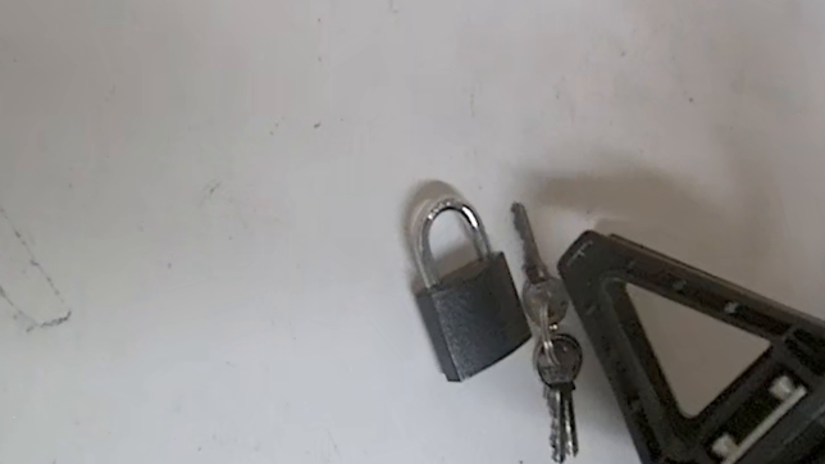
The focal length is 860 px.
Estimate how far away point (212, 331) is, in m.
0.234
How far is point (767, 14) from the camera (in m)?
0.355
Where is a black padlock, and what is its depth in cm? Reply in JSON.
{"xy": [472, 309], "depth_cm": 26.1}
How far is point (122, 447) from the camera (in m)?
0.221
